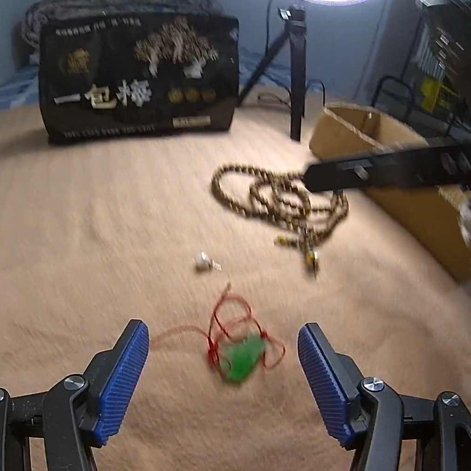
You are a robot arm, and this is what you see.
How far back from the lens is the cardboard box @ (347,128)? 27.2 centimetres
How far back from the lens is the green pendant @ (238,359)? 15.3 centimetres
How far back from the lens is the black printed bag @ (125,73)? 26.6 centimetres
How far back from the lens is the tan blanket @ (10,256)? 17.2 centimetres
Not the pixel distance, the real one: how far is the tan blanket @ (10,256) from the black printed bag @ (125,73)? 23.1 centimetres
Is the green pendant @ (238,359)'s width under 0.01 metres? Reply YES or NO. NO
